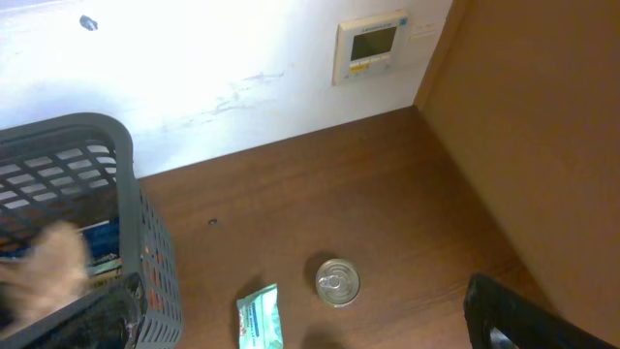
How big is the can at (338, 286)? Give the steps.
Actual size ≈ 7.5 cm
Edges: (338, 259), (338, 306)
Apparent size = 306 - 259 = 47 px
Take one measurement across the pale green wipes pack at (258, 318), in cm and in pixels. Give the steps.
Actual size ≈ 6.0 cm
Edges: (239, 320), (278, 316)
Apparent size = √((278 - 239)² + (320 - 316)²) = 39 px
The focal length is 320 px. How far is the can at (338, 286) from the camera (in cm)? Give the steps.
Depth = focal length · actual size / apparent size = 320 · 7.5 / 47 = 51.1 cm
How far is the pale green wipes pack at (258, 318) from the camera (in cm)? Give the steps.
Depth = focal length · actual size / apparent size = 320 · 6.0 / 39 = 49.2 cm
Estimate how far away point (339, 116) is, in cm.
71.2
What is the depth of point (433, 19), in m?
0.557
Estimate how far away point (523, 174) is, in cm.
52.8
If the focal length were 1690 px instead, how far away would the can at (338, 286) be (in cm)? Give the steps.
Depth = focal length · actual size / apparent size = 1690 · 7.5 / 47 = 269.7 cm
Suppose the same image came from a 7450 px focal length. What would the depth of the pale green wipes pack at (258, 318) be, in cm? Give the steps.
Depth = focal length · actual size / apparent size = 7450 · 6.0 / 39 = 1146.2 cm
